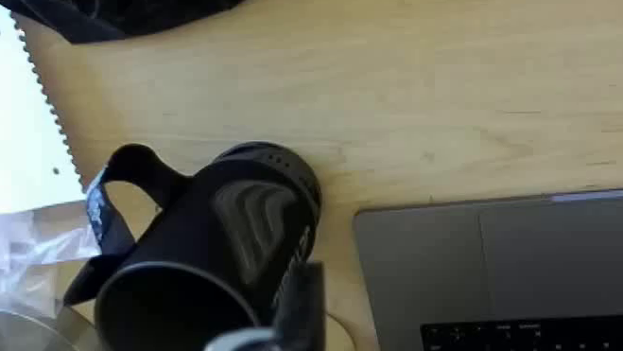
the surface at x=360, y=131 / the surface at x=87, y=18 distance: 207 mm.
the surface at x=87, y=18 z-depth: 500 mm.
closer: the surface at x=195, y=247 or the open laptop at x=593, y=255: The surface at x=195, y=247.
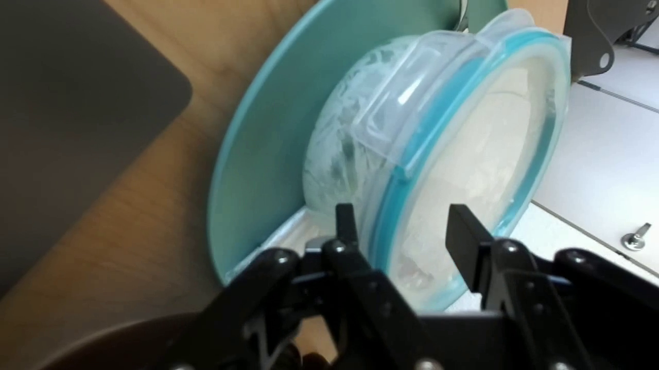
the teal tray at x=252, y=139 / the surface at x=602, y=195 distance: 2198 mm.
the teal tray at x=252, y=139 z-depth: 179 mm.
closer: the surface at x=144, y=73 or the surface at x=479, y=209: The surface at x=144, y=73.
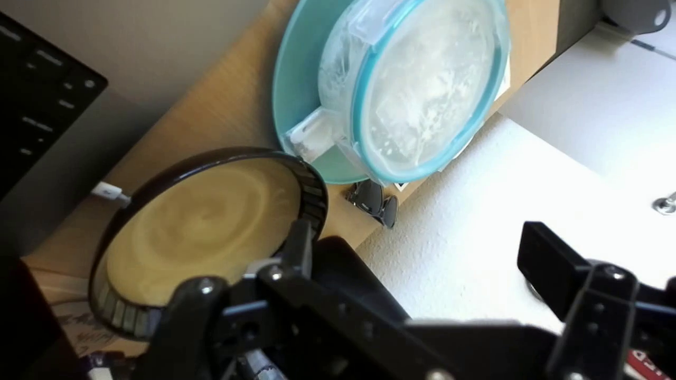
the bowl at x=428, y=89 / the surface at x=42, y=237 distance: 299 mm.
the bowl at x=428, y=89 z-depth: 302 mm.
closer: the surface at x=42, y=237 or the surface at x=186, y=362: The surface at x=186, y=362.
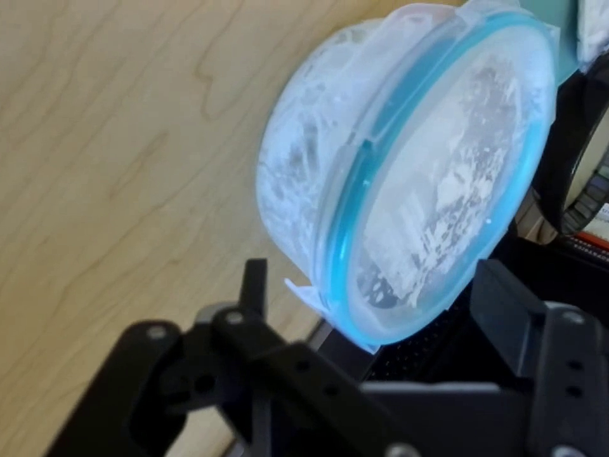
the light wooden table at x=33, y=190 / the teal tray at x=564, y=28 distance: 411 mm.
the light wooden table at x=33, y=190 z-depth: 183 mm.
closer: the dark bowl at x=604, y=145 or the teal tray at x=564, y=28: The teal tray.
